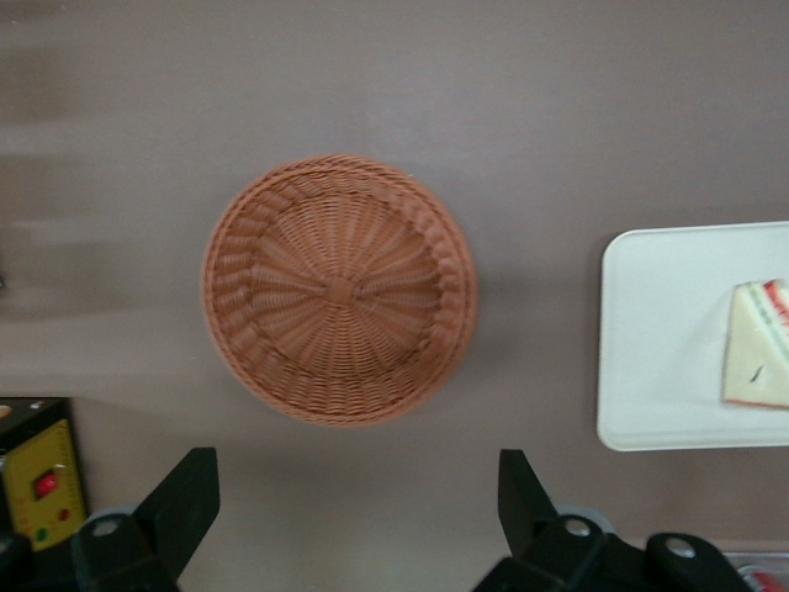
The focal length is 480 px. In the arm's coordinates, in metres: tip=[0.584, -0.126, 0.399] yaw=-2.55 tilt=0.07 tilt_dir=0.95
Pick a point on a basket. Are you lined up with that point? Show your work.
Basket: pixel (340, 280)
Spot straight below the gripper: (406, 284)
Gap right in the image ≈ -0.075 m
Gap up in the image ≈ 0.006 m
Image right, in the arm's axes = (cos(yaw), sin(yaw)) = (cos(-2.55), sin(-2.55)) = (-0.830, -0.558)
Image up, in the arm's axes = (-sin(yaw), cos(yaw)) = (0.558, -0.830)
Move = gap right * image right + gap up * image up = -0.075 * (-0.830, -0.558) + 0.006 * (0.558, -0.830) = (0.066, 0.037) m
Goal = tip + move = (0.584, -0.126) + (0.066, 0.037) = (0.650, -0.089) m
Length of the move = sqrt(0.066^2 + 0.037^2) = 0.076 m
Lined up (within 0.02 m)? 0.076 >= 0.02, so no
